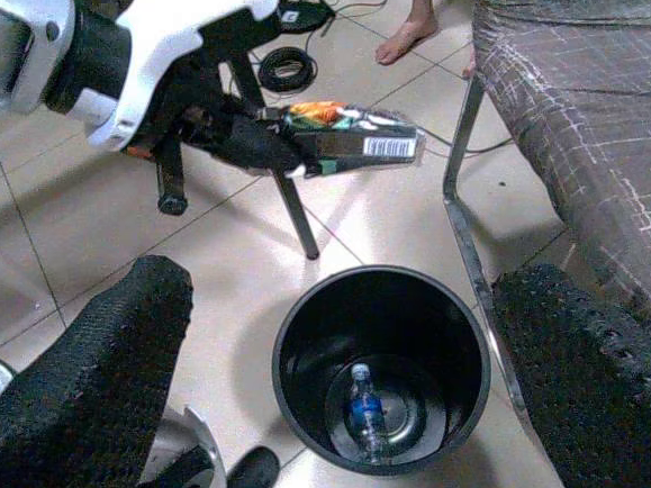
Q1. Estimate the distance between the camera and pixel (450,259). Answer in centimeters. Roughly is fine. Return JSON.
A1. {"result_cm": 82}

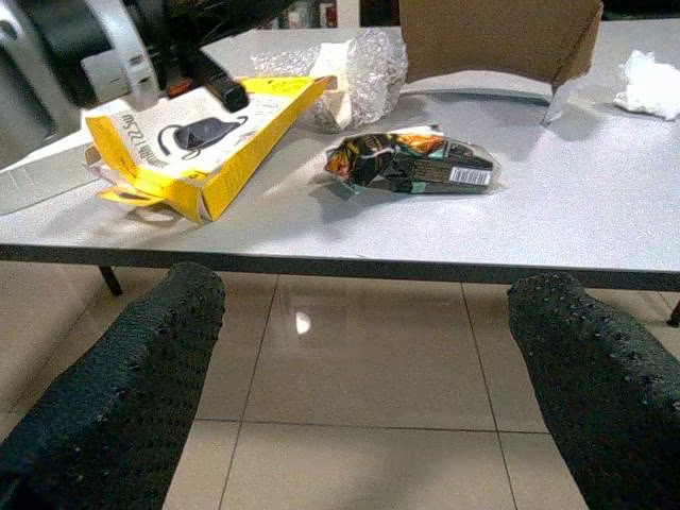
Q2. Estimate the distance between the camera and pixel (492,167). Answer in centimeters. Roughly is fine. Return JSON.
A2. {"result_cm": 29}

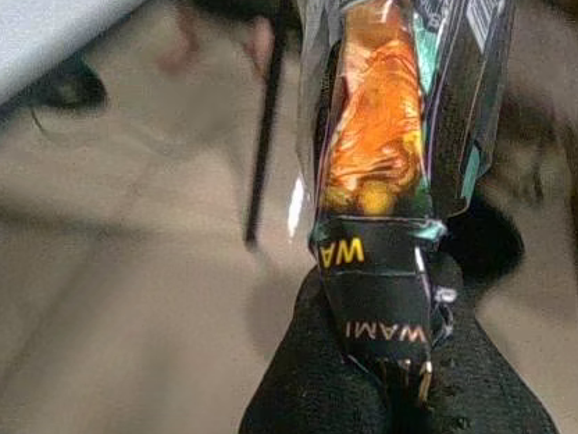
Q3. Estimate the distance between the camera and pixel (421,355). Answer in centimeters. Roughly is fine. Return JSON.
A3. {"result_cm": 6}

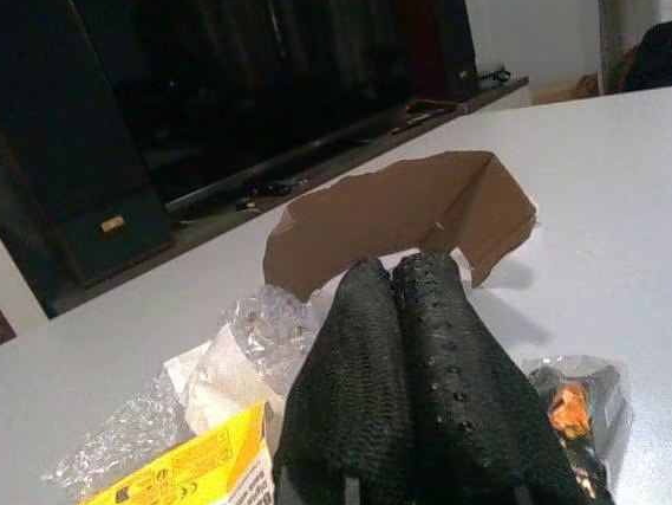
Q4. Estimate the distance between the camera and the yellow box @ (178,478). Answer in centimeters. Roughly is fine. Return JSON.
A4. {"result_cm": 20}

